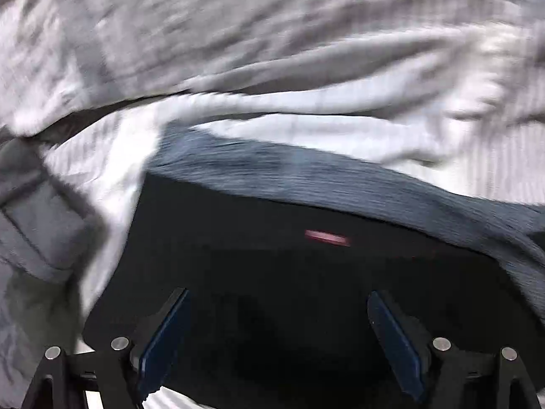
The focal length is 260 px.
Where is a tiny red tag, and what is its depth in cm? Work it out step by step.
Location: (326, 237)
Edge pixels: (304, 232), (348, 242)
Apparent size = √((348 − 304)² + (242 − 232)²) = 45 px
True size ≈ 3.4 cm
Distance = focal length × true size / apparent size = 260 × 3.4 / 45 = 19.6 cm
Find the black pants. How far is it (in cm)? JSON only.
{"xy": [278, 303], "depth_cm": 17.7}
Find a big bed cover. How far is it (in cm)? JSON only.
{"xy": [278, 39], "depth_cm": 18.4}
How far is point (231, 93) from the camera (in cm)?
23.2
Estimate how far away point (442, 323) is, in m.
0.164
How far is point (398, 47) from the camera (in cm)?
17.9
